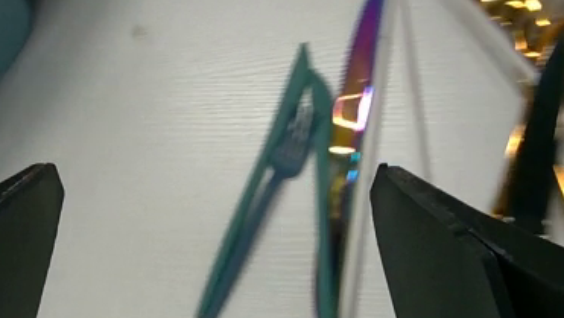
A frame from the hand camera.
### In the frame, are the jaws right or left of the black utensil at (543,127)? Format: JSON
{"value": "left"}

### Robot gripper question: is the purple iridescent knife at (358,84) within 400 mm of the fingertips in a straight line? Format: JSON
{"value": true}

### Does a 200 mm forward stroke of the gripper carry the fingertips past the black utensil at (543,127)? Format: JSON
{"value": true}

